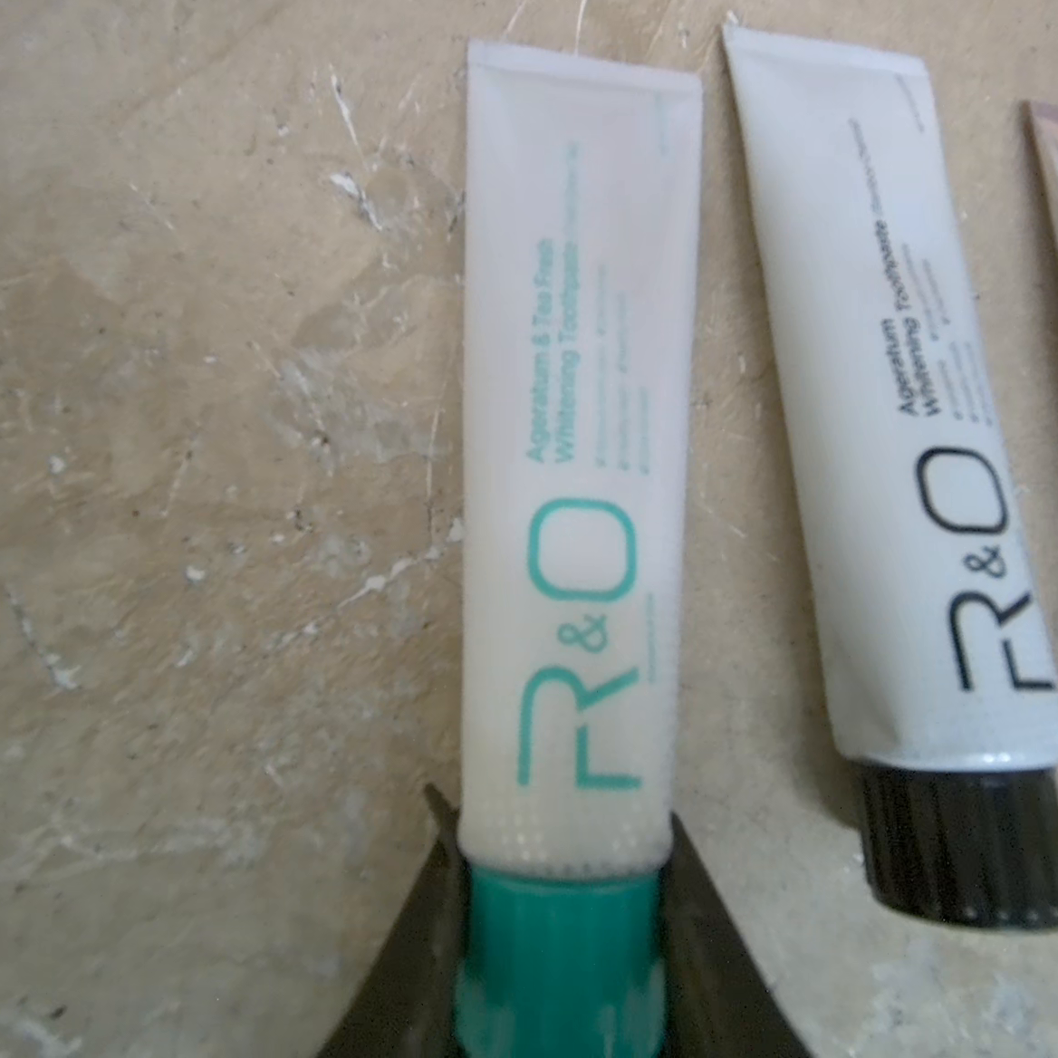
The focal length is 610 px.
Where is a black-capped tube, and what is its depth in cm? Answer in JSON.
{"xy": [919, 444], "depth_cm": 9.7}
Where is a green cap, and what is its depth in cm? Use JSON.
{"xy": [557, 960], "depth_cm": 7.1}
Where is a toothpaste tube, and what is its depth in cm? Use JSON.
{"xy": [580, 444], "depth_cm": 9.1}
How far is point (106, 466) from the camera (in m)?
0.101
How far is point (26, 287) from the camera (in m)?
0.105
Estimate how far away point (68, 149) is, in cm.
11.0
